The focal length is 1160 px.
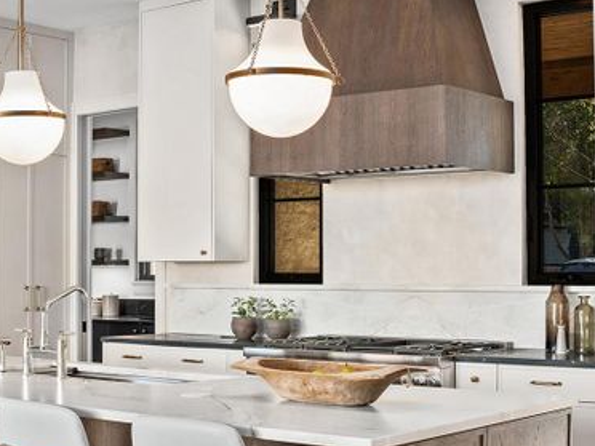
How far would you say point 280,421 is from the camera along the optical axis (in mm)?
2929

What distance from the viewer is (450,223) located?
5.98m

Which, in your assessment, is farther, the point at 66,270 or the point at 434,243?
the point at 66,270

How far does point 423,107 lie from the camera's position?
17.5ft

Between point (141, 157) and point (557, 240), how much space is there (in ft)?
8.29

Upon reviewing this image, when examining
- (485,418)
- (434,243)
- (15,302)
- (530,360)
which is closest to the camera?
(485,418)

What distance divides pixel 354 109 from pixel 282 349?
124 centimetres

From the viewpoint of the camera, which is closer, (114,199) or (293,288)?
(293,288)

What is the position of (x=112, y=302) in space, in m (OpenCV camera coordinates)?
(-1.22, 0.53, 7.64)

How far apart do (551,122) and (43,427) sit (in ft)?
11.4

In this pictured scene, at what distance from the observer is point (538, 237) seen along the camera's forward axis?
580 cm

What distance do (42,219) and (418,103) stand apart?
10.8 ft

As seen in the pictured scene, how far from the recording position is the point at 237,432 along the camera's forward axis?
107 inches

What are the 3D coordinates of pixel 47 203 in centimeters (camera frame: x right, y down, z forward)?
(-167, -13, 774)

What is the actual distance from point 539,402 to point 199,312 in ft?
12.6

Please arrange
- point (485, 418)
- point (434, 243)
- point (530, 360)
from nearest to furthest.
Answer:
point (485, 418) < point (530, 360) < point (434, 243)

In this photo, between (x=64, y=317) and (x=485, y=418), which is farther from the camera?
(x=64, y=317)

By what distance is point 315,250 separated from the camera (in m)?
6.65

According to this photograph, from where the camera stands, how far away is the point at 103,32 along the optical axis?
7733mm

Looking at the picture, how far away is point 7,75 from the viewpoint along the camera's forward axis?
422 cm

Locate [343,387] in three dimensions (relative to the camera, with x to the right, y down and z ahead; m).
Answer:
(0.12, 0.45, 3.15)

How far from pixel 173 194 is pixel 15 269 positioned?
141 cm

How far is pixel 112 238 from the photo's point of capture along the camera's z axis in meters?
7.76
